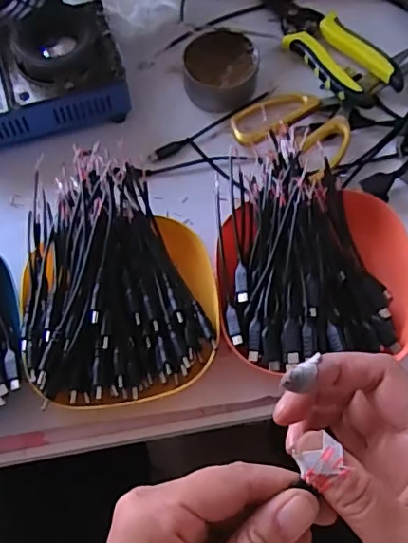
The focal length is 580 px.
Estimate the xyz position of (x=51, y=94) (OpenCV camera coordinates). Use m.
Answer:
(-0.121, -0.138, 0.481)

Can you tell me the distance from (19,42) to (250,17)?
211 millimetres

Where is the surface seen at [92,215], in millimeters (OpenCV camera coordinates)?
(-78, -37, 411)

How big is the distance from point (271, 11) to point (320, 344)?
330mm

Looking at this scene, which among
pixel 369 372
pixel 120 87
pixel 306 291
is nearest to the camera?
pixel 369 372

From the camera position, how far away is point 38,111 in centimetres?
48.5

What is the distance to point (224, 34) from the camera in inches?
20.17

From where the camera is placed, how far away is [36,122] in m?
0.489

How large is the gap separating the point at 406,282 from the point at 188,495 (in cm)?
25.4

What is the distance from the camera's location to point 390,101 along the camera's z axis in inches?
20.04

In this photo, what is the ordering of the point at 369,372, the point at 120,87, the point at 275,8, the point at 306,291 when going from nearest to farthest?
the point at 369,372 → the point at 306,291 → the point at 120,87 → the point at 275,8

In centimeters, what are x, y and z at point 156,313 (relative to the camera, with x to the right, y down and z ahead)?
(-3.2, 2.9, 38.9)

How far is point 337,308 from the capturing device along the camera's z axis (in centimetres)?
40.4

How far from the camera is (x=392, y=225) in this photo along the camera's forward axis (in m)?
0.421

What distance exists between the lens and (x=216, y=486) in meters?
0.218

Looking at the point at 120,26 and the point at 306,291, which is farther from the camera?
the point at 120,26

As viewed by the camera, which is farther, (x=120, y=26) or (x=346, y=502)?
(x=120, y=26)

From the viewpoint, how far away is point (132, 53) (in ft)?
1.787

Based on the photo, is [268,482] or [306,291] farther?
[306,291]

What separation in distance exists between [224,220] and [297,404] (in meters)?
0.194

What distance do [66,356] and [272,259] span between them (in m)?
0.155

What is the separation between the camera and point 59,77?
48.7 centimetres

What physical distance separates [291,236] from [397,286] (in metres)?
0.084
